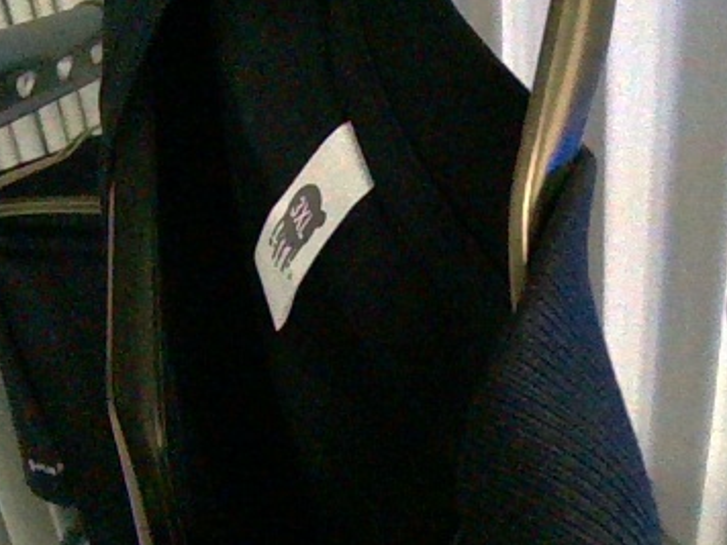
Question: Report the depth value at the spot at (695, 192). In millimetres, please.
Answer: Looks like 1062mm.

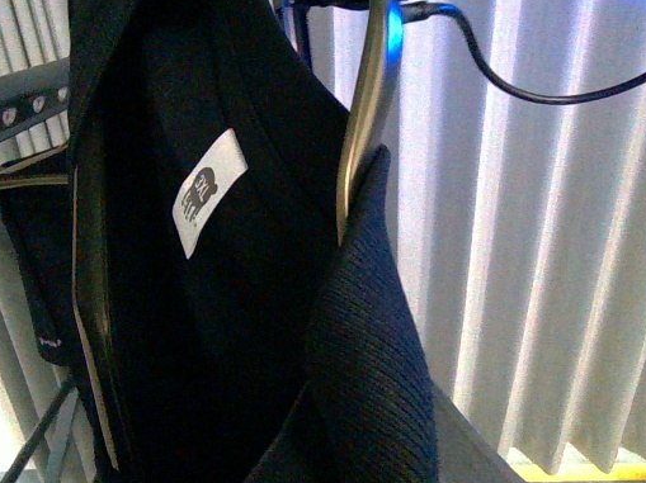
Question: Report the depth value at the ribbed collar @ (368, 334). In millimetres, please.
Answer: Looks like 66mm.

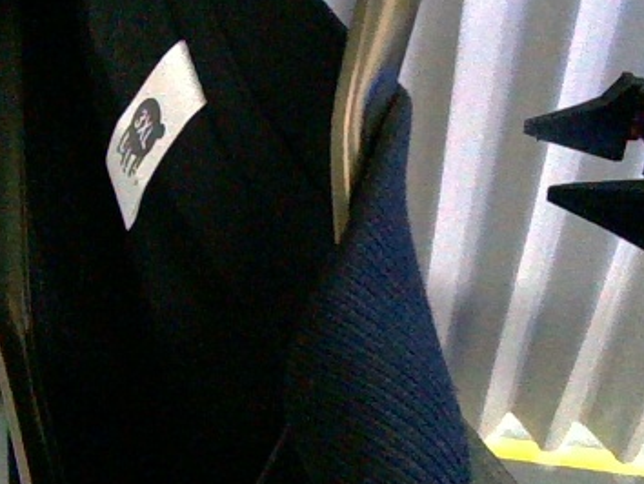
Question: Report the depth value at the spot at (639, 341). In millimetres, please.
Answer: Looks like 1540mm.

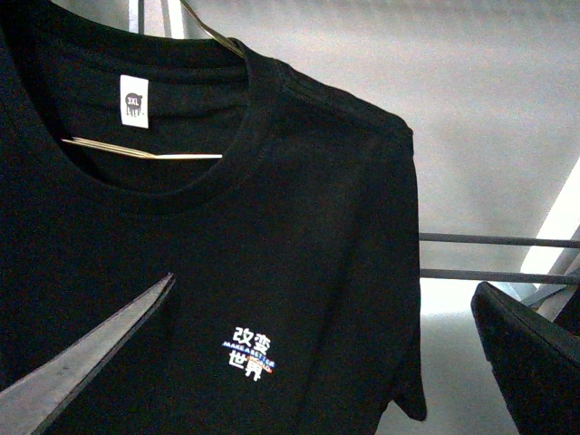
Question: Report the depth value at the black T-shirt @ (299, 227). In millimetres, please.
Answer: Looks like 265mm.

